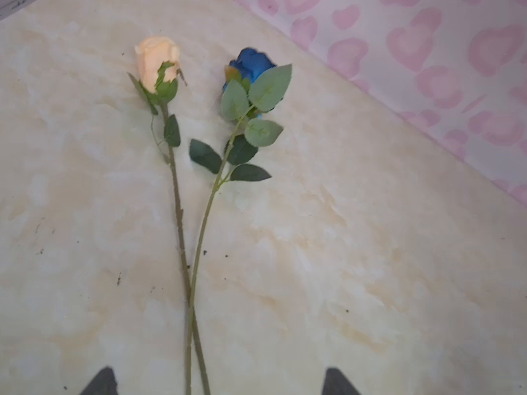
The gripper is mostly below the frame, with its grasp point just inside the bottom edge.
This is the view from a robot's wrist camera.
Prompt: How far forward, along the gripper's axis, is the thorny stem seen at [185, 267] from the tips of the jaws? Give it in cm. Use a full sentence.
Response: Counting only the direction the gripper points, the thorny stem seen at [185, 267] is ahead of the jaw tips by 16.0 cm.

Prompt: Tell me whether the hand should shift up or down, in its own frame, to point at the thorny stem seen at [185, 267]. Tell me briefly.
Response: Move down.

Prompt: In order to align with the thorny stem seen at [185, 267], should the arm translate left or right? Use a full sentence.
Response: The side of the gripper that the thorny stem seen at [185, 267] is on is the left.

